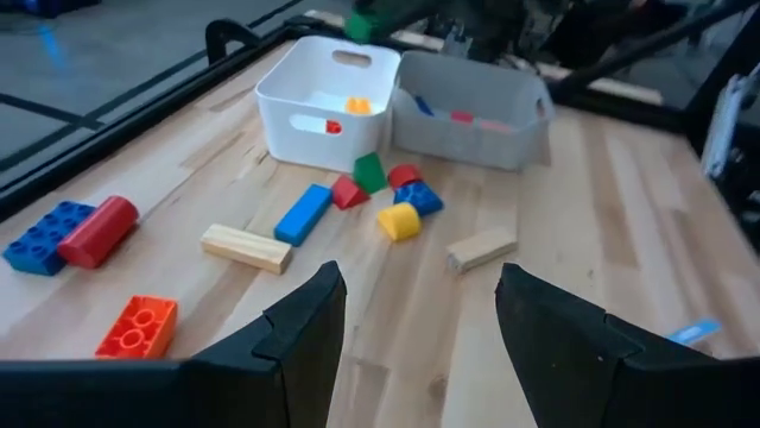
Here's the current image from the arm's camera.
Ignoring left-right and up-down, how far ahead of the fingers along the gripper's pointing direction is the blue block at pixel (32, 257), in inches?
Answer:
6.6 inches.
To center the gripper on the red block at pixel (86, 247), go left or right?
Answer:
Left.
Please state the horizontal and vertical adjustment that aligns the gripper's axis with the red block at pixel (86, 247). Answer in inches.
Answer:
Left: 9.7 inches / down: 2.7 inches.
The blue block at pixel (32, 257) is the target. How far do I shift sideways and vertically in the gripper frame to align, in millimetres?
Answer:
Left: 282 millimetres / down: 74 millimetres.
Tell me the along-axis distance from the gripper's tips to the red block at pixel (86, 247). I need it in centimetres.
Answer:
17.7 centimetres.
